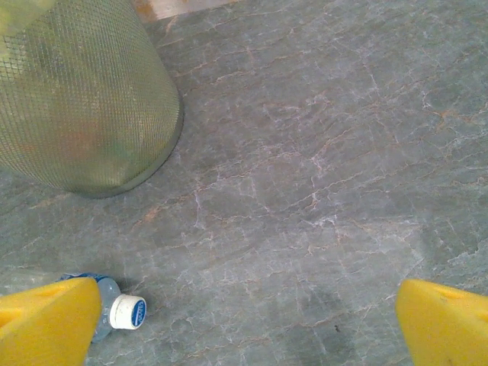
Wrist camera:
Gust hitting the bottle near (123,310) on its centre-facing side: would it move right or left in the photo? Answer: Left.
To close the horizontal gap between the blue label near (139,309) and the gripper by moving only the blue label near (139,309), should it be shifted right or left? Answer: Right.
